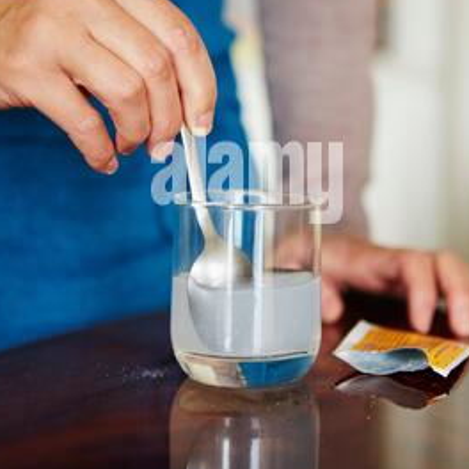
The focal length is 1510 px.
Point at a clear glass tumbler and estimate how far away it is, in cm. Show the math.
Location: (256, 302)
Edge pixels: (238, 386), (260, 192)
Span in pixels = sqrt((260 - 238)**2 + (386 - 192)**2) = 195 px
Real span ~ 9.3 cm
Distance = focal length * real span / span in pixels = 1510 * 9.3 / 195 = 72.0 cm
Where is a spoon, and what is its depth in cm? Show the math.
Location: (215, 246)
Edge pixels: (182, 128), (226, 286)
Span in pixels = sqrt((226 - 182)**2 + (286 - 128)**2) = 164 px
Real span ~ 7.8 cm
Distance = focal length * real span / span in pixels = 1510 * 7.8 / 164 = 71.8 cm
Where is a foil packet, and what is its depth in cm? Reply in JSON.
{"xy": [400, 350], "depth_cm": 78.4}
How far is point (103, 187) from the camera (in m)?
0.974
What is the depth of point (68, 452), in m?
0.634
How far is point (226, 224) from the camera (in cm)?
71.7
